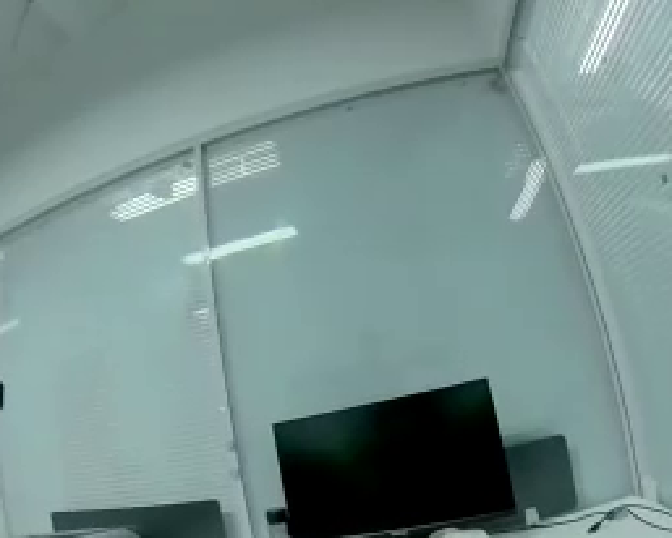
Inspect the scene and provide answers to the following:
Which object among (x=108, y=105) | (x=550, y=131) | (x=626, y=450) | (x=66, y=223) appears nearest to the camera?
(x=626, y=450)

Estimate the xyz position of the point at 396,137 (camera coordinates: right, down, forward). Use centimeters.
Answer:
(23.3, -52.6, 155.2)

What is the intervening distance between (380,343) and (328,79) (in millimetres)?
1194

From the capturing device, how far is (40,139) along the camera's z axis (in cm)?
204.7

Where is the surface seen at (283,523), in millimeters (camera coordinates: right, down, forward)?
(-166, 770, 1035)

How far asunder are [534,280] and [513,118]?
26.91 inches

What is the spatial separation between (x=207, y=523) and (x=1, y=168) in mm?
2428

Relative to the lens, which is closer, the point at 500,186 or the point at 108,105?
the point at 500,186

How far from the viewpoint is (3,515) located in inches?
51.82

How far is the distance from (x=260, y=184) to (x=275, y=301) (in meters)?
0.508

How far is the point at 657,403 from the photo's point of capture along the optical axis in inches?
35.15

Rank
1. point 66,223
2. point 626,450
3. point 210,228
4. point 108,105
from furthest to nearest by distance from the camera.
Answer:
1. point 108,105
2. point 66,223
3. point 210,228
4. point 626,450

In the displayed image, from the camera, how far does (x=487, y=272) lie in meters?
1.290

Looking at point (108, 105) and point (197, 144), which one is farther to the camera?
point (108, 105)

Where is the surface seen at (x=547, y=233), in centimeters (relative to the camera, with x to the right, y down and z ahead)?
(73.7, -14.2, 129.6)

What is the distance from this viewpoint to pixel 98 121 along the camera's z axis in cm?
196.2

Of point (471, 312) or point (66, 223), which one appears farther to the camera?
point (66, 223)

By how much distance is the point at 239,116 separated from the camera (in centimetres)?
174.4

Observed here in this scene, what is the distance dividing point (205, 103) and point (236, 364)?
4.117ft

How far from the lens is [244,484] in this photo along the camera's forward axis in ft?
3.915

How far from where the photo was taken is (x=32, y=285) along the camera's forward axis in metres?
1.705

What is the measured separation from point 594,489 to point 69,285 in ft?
7.385

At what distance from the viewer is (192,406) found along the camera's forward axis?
1325mm
